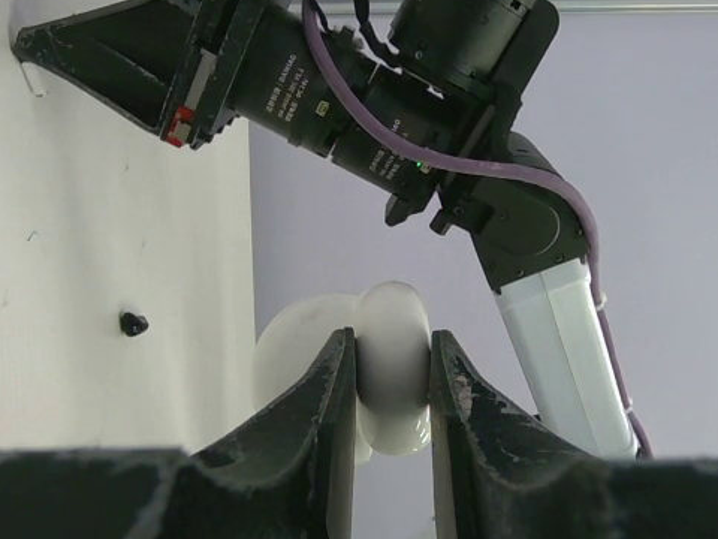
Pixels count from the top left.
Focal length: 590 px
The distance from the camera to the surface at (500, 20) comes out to 10 inches.
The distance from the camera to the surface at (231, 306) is 27 inches.
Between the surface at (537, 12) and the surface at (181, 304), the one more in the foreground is the surface at (537, 12).
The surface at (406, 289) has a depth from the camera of 6 inches.
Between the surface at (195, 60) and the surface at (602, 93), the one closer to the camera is the surface at (195, 60).
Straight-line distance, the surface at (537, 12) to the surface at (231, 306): 20 inches.
